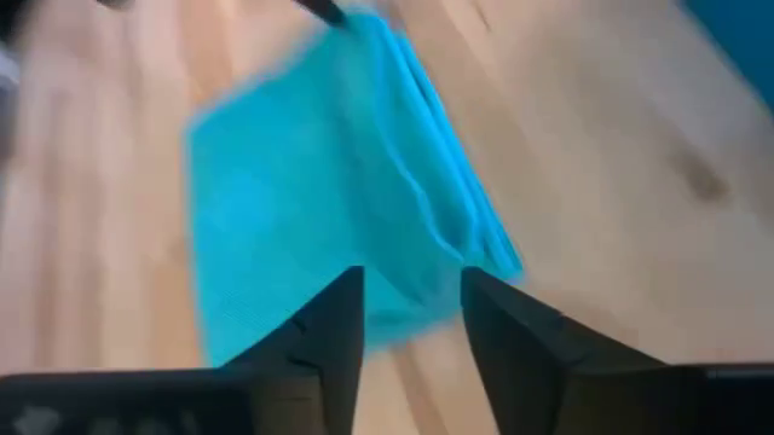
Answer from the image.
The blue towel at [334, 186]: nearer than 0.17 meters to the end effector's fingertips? Yes.
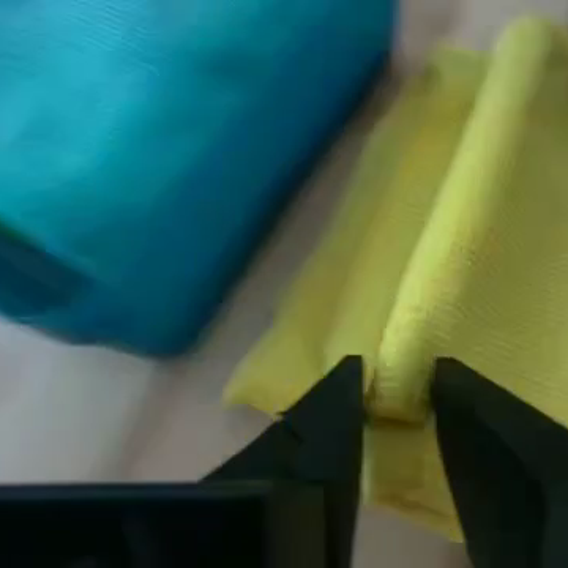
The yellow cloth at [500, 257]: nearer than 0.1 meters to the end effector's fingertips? Yes.
